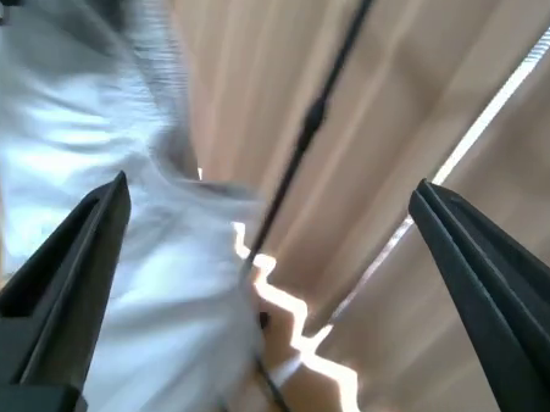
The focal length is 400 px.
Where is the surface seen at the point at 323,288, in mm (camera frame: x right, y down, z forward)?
(124, 213, 1031)

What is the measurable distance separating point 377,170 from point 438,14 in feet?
0.926

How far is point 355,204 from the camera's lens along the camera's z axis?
0.852 m

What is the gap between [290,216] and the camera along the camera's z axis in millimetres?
1033

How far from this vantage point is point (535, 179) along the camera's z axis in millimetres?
607

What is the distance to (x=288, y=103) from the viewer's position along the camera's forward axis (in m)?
0.898

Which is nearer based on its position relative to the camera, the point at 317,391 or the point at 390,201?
the point at 390,201

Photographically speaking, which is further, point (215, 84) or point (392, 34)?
point (215, 84)

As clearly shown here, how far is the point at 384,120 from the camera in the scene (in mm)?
731

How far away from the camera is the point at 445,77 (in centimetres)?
63.9

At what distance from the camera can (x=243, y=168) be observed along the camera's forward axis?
3.640 ft

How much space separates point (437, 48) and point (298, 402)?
0.907 meters

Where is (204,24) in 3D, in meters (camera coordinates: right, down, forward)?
(-0.184, -0.470, 1.016)

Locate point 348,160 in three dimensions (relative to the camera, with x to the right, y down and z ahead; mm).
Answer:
(148, -93, 828)

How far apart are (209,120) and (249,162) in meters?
0.196

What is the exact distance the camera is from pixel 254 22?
0.888 meters

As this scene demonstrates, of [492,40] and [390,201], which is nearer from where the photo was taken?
[492,40]

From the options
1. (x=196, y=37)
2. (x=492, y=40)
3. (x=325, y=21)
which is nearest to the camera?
(x=492, y=40)

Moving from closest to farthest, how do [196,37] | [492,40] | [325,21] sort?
[492,40]
[325,21]
[196,37]

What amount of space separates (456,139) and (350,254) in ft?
1.174

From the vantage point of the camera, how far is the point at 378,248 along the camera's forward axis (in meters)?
0.855

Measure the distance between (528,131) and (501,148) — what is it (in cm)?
4.2

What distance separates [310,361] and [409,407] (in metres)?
0.289
